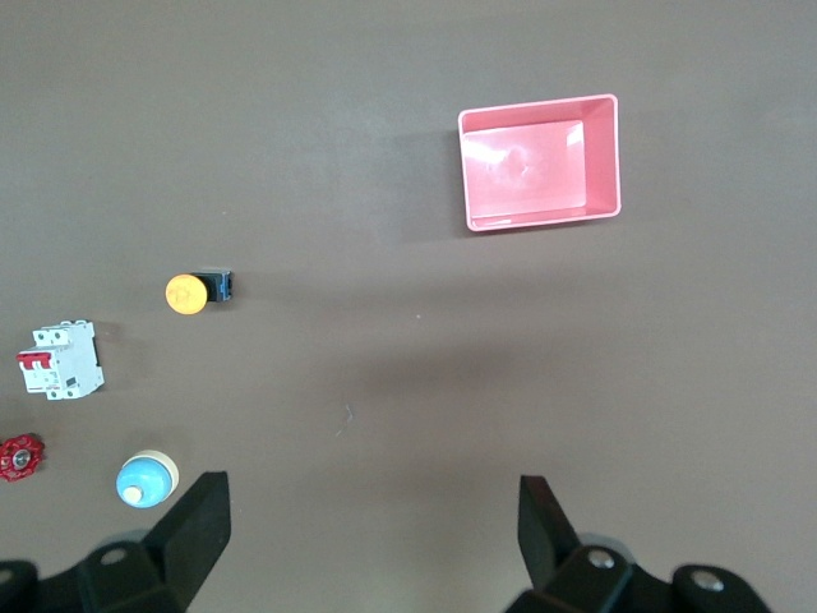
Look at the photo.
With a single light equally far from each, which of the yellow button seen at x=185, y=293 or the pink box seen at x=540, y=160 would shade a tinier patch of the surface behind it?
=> The yellow button
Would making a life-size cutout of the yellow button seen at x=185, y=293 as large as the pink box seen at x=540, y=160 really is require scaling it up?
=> Yes
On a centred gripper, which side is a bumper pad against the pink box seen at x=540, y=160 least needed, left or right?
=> Left
